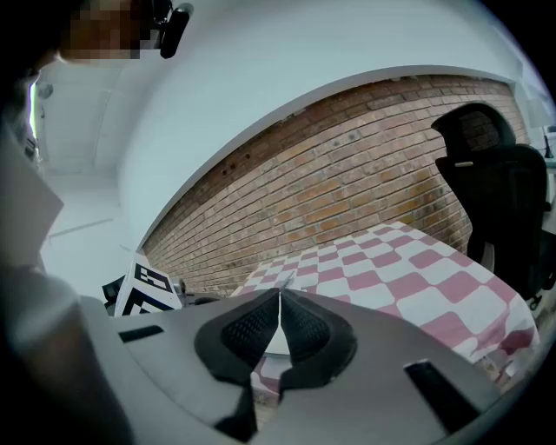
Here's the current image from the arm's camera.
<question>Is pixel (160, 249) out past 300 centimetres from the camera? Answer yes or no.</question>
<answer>No</answer>
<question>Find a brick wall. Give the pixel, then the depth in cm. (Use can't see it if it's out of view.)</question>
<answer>(347, 166), 55.6 centimetres</answer>
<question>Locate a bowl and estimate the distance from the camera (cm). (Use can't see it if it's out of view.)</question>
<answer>can't see it</answer>
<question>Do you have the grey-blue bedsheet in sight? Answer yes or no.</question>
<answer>No</answer>
